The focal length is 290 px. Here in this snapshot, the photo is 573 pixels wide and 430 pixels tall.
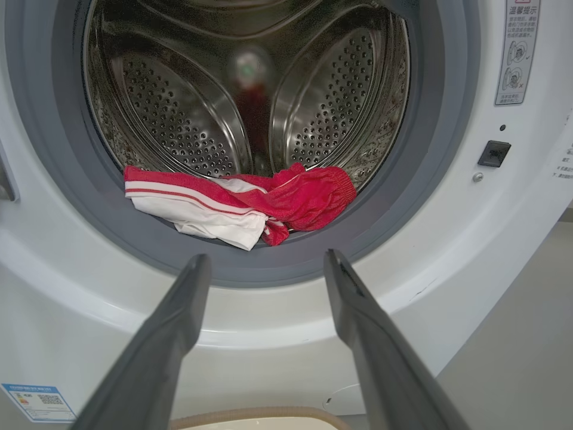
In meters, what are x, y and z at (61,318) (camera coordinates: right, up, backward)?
(-0.207, -0.095, -0.254)

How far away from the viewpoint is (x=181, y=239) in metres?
0.282

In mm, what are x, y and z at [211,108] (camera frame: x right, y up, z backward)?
(-123, 175, -469)

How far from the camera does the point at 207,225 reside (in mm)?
300

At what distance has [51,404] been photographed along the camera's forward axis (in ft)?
1.112

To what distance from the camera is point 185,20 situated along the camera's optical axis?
382 millimetres

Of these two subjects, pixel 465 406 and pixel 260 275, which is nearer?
pixel 260 275

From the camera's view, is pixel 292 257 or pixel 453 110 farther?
pixel 292 257

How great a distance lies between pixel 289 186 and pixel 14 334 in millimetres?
306

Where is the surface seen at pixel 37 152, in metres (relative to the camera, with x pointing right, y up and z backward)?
(-0.175, 0.044, -0.190)

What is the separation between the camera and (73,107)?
0.200 meters

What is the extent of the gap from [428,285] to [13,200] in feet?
1.212

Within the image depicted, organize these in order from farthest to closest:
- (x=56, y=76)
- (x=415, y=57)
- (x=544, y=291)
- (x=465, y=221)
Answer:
(x=544, y=291), (x=465, y=221), (x=415, y=57), (x=56, y=76)

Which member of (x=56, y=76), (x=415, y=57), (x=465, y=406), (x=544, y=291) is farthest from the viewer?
(x=544, y=291)

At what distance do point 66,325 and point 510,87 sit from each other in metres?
0.422

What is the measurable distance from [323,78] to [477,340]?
0.620 metres

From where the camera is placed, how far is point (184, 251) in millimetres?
273

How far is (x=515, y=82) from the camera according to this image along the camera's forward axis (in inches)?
8.15

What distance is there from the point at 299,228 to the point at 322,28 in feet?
0.946

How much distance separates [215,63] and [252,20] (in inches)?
3.26

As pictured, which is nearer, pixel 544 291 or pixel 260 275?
pixel 260 275

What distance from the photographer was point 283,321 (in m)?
0.320

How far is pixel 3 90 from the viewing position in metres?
0.166
